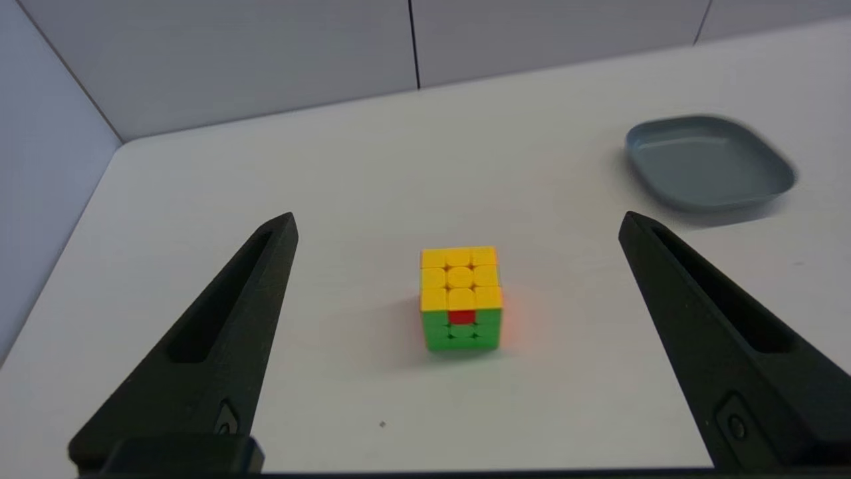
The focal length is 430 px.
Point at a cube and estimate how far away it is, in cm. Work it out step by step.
Location: (459, 270)
Edges: (459, 248), (462, 349)
Size in pixels = sqrt((462 - 459)**2 + (349 - 248)**2) = 101 px
Physical size ~ 7.6 cm
Distance = focal length * physical size / size in pixels = 430 * 7.6 / 101 = 32.4 cm
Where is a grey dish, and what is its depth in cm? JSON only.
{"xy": [710, 168], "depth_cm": 43.4}
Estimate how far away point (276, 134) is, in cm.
54.8
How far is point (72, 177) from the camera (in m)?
0.474
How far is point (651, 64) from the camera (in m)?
0.588
